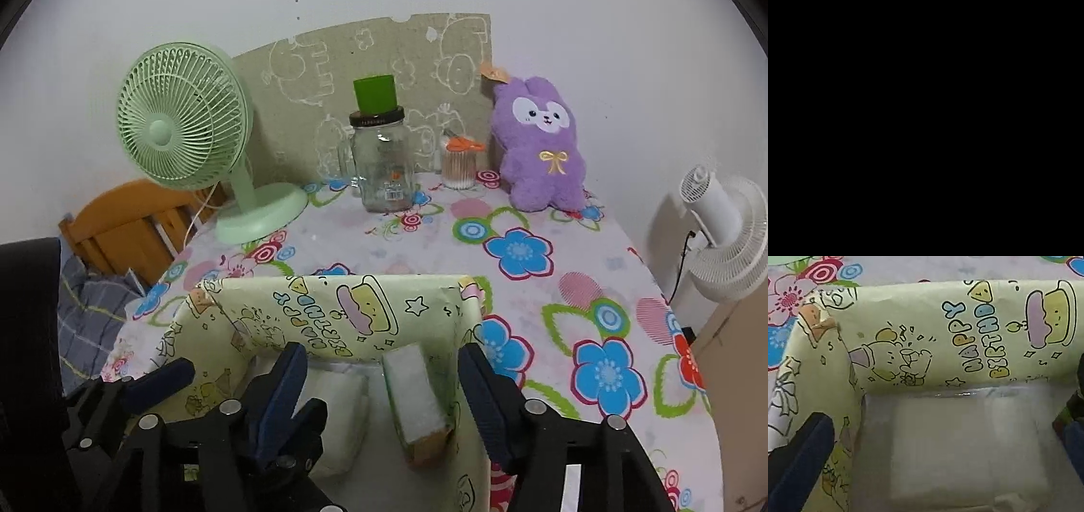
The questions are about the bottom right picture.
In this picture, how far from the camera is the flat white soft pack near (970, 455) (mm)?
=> Around 159 mm
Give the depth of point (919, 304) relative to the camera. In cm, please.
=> Around 14.2 cm
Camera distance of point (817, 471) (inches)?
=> Around 4.0 in
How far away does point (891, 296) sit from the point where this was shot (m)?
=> Around 0.139 m
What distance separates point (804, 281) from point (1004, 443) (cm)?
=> Around 26.7 cm
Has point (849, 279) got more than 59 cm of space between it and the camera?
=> No
